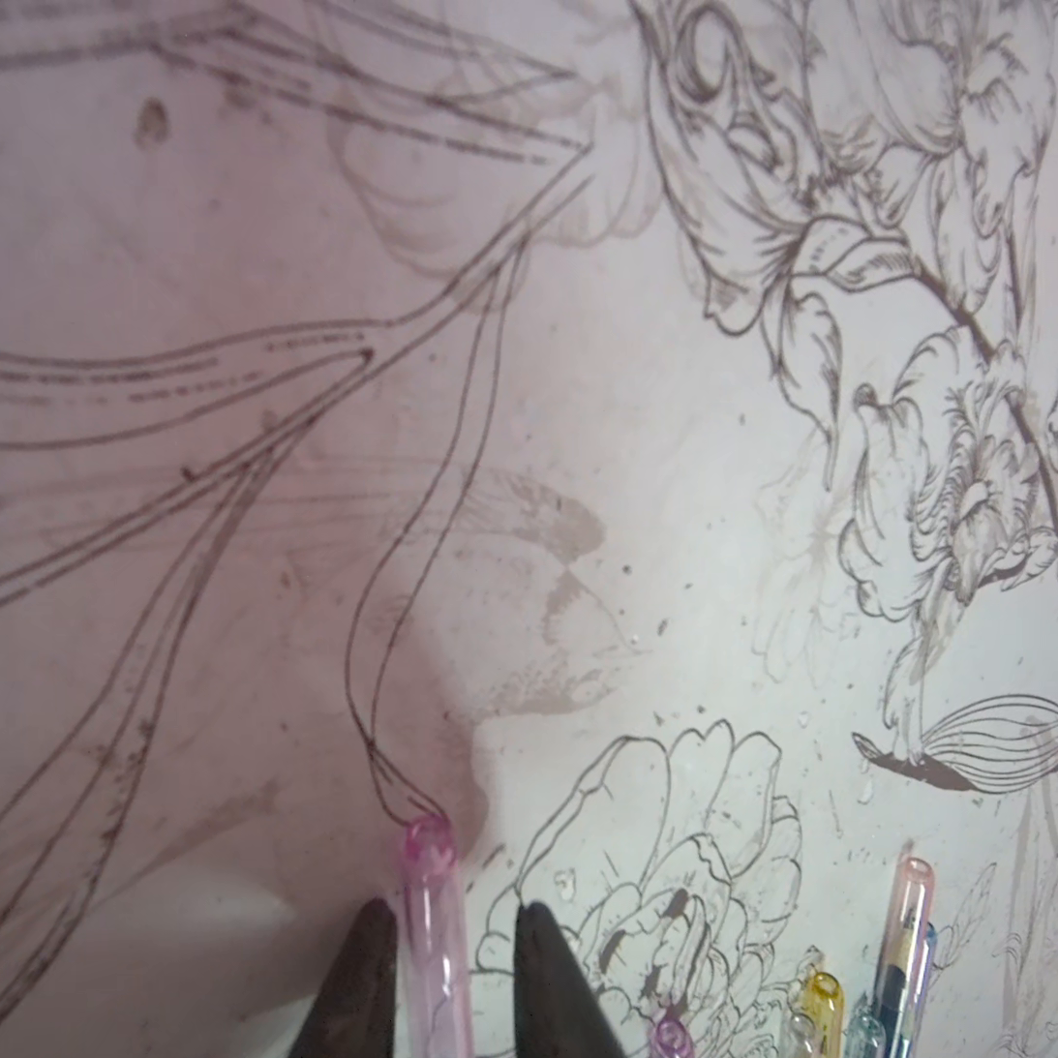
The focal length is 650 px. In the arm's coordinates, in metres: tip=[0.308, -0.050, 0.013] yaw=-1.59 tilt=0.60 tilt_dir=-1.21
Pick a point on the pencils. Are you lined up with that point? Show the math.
Pencils: pixel (889, 1006)
Spot straight below the gripper: (439, 913)
Gap right in the picture ≈ 0.162 m
Gap up in the picture ≈ -0.106 m
Picture right, in the arm's axes = (cos(yaw), sin(yaw)) = (cos(-1.59), sin(-1.59)) = (-0.019, -1.000)
Picture up, in the arm's axes = (-sin(yaw), cos(yaw)) = (1.000, -0.019)
Move = gap right × picture right + gap up × picture up = 0.162 × (-0.019, -1.000) + (-0.106) × (1.000, -0.019) = (-0.109, -0.160) m
New position = tip + move = (0.308, -0.050) + (-0.109, -0.160) = (0.199, -0.210) m
Distance to move = √((-0.109)² + (-0.160)²) = 0.194 m
Lined up (within 0.02 m)? 0.194 ≥ 0.02, so no
